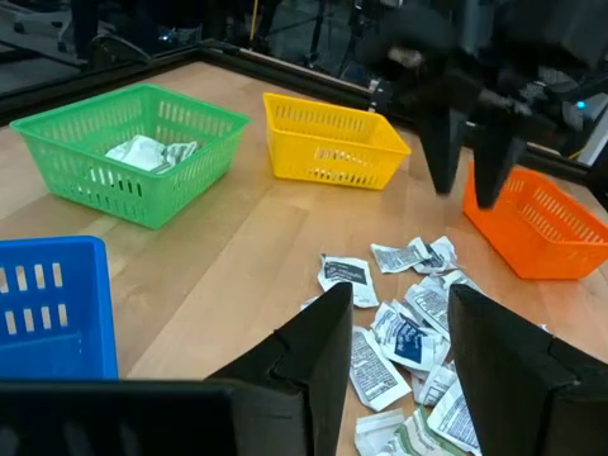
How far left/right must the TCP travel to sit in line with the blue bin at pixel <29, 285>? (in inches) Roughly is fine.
About 7 in to the left.
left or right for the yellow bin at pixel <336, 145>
Should be left.
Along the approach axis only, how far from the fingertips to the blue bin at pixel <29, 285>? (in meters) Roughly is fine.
Close to 0.08 m.
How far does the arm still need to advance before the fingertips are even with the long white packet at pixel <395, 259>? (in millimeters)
Something like 233 mm.
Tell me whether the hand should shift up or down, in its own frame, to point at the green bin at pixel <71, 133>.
In the tool frame, pointing straight at the green bin at pixel <71, 133> requires the gripper to move up.
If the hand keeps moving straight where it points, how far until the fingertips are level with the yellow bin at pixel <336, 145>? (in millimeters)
Estimated 317 mm.
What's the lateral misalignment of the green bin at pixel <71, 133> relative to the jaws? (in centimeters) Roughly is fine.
24 cm to the left to line up with the green bin at pixel <71, 133>.
